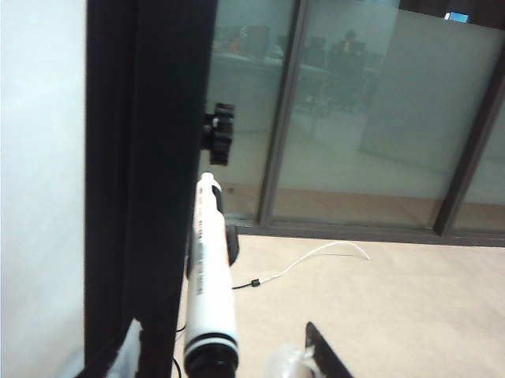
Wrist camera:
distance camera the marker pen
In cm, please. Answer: That's 12.4cm.
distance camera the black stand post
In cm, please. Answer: That's 11.5cm.
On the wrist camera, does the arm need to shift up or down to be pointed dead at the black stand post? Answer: The gripper should go up.
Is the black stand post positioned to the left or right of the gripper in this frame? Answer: Left, no doubt.
